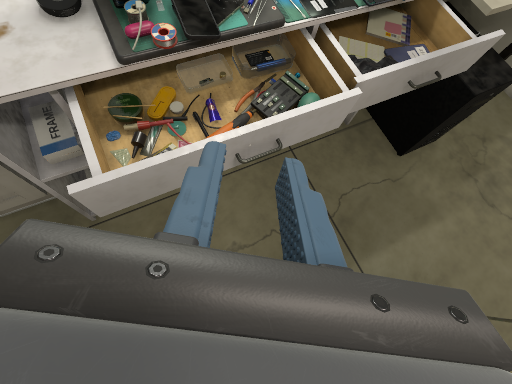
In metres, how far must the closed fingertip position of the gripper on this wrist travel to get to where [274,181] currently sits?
1.24

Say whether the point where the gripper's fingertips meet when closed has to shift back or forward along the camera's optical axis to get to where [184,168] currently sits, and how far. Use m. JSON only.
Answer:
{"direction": "forward", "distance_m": 0.458}

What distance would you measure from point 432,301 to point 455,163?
1.85 meters

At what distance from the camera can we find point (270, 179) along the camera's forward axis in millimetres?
1385

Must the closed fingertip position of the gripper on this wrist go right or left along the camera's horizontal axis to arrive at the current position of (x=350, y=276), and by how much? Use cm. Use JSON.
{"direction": "right", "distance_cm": 2.6}

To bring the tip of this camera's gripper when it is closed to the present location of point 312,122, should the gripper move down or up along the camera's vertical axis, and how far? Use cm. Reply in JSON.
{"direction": "up", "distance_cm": 15.9}

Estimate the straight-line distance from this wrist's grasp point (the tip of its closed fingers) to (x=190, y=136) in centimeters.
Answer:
58.7

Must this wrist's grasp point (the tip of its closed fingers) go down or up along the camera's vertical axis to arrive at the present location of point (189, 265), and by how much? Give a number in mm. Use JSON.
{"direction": "down", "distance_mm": 30}

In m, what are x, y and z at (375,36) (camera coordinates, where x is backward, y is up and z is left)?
(-0.923, 0.511, -0.392)

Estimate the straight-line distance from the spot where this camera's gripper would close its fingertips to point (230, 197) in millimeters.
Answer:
1179

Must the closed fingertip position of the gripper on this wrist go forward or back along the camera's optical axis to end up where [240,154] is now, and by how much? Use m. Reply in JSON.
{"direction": "forward", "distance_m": 0.522}

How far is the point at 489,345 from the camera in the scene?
0.06 metres

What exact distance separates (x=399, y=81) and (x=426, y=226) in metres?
0.89

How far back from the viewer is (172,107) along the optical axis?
715mm

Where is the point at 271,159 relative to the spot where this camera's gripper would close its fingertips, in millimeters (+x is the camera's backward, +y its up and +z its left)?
(-1275, 151, -81)

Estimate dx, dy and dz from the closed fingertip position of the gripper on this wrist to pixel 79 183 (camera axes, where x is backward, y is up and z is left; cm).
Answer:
(-35.9, 0.2, 31.8)

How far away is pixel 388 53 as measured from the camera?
891 mm

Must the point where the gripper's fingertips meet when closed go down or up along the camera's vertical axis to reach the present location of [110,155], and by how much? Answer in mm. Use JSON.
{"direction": "up", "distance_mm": 71}

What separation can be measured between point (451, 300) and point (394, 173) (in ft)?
5.18

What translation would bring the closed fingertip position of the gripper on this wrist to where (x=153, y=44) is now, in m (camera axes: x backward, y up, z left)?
(-0.448, 0.301, 0.217)
